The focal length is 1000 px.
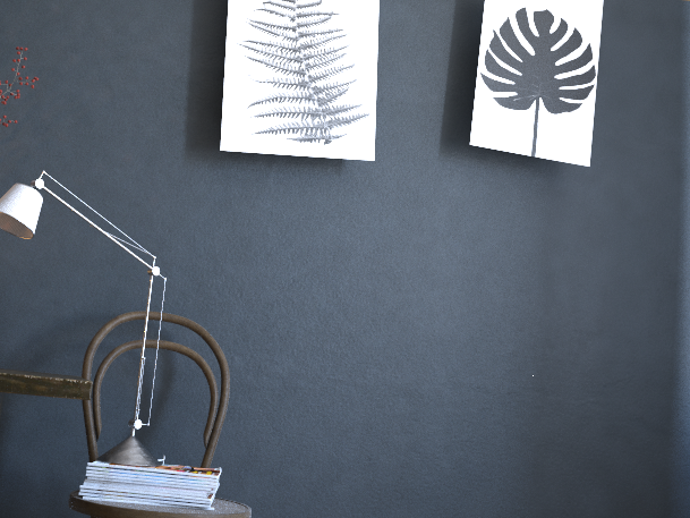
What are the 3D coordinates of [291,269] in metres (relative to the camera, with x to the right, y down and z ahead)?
(-0.16, 0.03, 2.99)

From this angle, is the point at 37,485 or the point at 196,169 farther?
the point at 196,169

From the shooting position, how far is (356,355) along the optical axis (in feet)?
9.89

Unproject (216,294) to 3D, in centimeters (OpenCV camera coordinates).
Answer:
(-37, 10, 292)

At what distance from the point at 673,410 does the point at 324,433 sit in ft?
3.77

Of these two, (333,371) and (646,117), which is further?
(646,117)

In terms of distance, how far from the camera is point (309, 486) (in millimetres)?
2936

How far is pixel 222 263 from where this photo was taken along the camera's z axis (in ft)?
9.62

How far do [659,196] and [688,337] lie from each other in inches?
18.2

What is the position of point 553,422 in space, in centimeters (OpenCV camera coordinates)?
(64, 50, 317)

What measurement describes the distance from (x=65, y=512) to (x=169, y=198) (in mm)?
921

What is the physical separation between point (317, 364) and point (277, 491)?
0.38 meters

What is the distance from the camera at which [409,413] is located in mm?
3044

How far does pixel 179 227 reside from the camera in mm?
2906

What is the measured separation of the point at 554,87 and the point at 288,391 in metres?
1.26

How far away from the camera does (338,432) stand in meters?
2.98

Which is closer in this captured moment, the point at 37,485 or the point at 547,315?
the point at 37,485

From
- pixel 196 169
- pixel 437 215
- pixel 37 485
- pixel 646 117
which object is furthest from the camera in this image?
pixel 646 117

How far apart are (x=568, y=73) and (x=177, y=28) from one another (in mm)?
1230

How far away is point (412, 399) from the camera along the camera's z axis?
305 cm

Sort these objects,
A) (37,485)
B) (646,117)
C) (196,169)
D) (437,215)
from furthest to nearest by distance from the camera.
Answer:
1. (646,117)
2. (437,215)
3. (196,169)
4. (37,485)

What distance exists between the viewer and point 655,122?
11.1ft

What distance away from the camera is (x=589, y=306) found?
3.25 m
